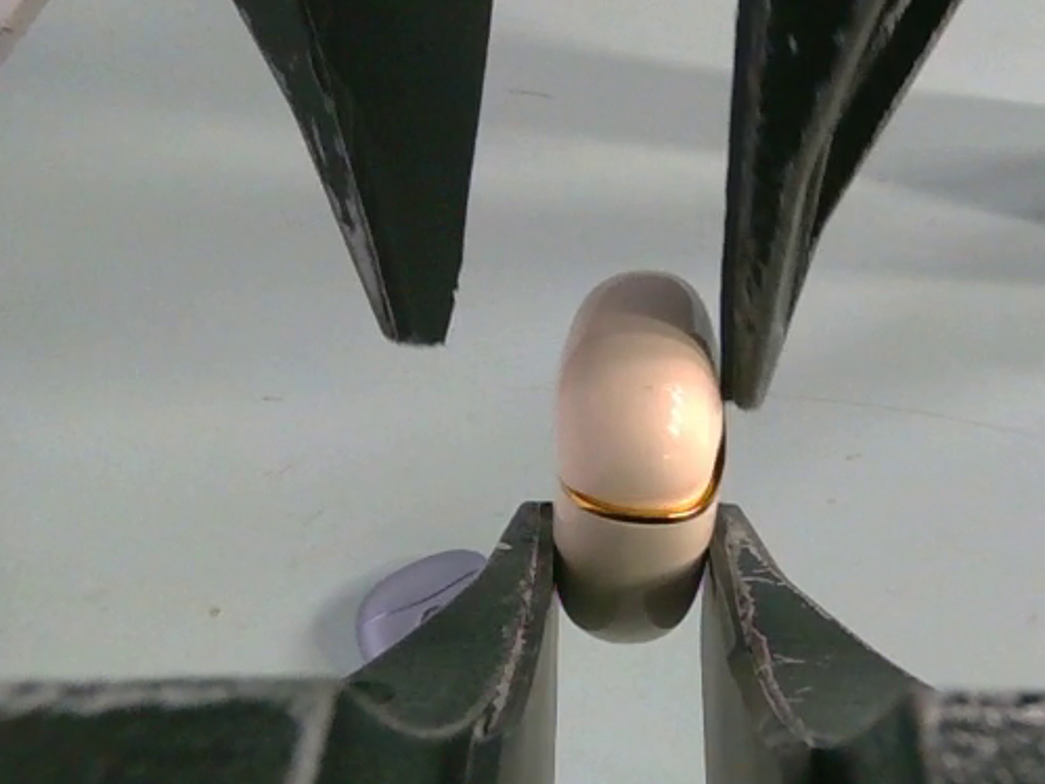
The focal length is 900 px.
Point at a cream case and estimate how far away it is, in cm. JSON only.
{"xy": [639, 443], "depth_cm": 11.2}
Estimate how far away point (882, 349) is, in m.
0.47
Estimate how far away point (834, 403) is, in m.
0.45
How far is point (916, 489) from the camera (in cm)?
42.8
